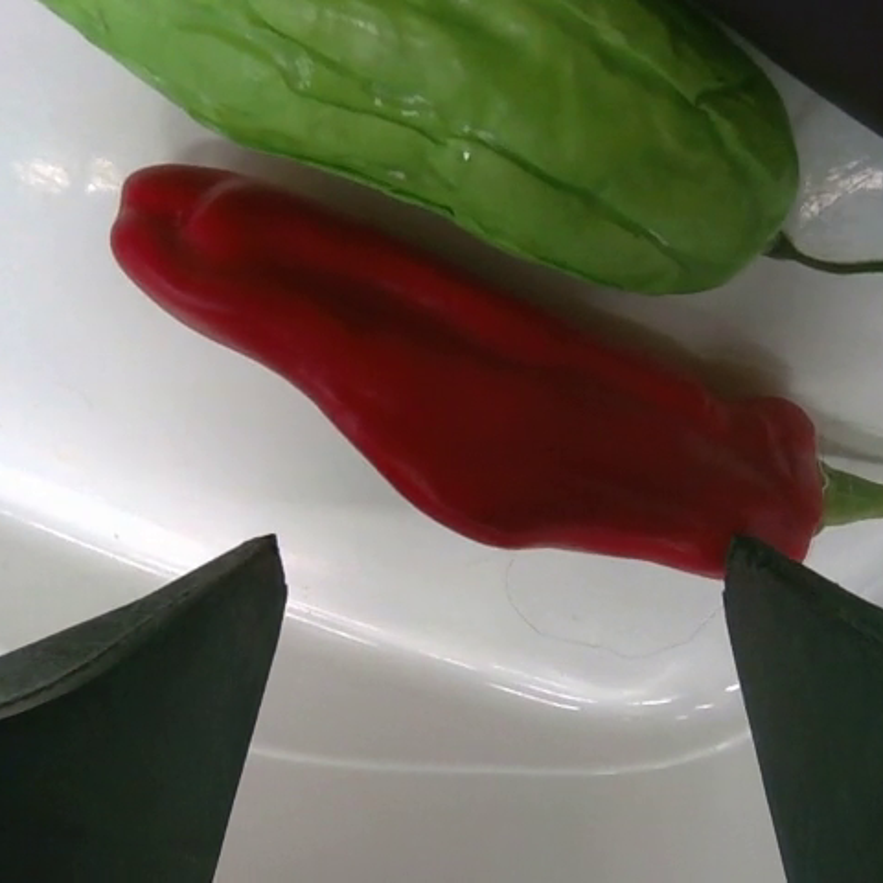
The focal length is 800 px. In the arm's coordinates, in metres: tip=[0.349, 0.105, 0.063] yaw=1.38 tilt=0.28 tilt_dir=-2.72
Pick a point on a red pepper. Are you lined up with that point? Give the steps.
Red pepper: pixel (503, 414)
Spot straight below the gripper: (469, 544)
Gap right in the picture ≈ 0.005 m
Gap up in the picture ≈ 0.024 m
Picture right, in the arm's axes = (cos(yaw), sin(yaw)) = (cos(1.38), sin(1.38)) = (0.190, 0.982)
Picture up, in the arm's axes = (-sin(yaw), cos(yaw)) = (-0.982, 0.190)
Move = gap right × picture right + gap up × picture up = 0.005 × (0.190, 0.982) + 0.024 × (-0.982, 0.190) = (-0.023, 0.009) m
Goal = tip + move = (0.349, 0.105) + (-0.023, 0.009) = (0.326, 0.114) m
Distance to move = √((-0.023)² + 0.009²) = 0.025 m
Lined up (within 0.02 m)? 0.025 ≥ 0.02, so no
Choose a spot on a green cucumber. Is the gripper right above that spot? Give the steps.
Green cucumber: pixel (466, 111)
Spot straight below the gripper: (469, 544)
Gap right in the picture ≈ 0.001 m
Gap up in the picture ≈ 0.077 m
Picture right, in the arm's axes = (cos(yaw), sin(yaw)) = (cos(1.38), sin(1.38)) = (0.190, 0.982)
Picture up, in the arm's axes = (-sin(yaw), cos(yaw)) = (-0.982, 0.190)
Move = gap right × picture right + gap up × picture up = 0.001 × (0.190, 0.982) + 0.077 × (-0.982, 0.190) = (-0.075, 0.016) m
Goal = tip + move = (0.349, 0.105) + (-0.075, 0.016) = (0.274, 0.121) m
Distance to move = √((-0.075)² + 0.016²) = 0.077 m
Lined up (within 0.02 m)? 0.077 ≥ 0.02, so no
